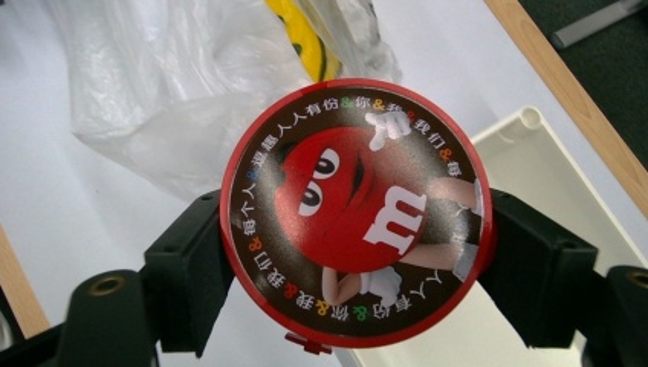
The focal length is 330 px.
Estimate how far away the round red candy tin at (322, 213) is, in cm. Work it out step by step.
True size ≈ 6.4 cm
Opposite edges: (220, 213), (491, 213)
Size in the image = 491 - 220 = 271 px
Depth = focal length · true size / size in the image = 330 · 6.4 / 271 = 7.8 cm
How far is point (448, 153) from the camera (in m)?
0.079
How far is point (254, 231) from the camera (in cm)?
7.8
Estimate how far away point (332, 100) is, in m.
0.081
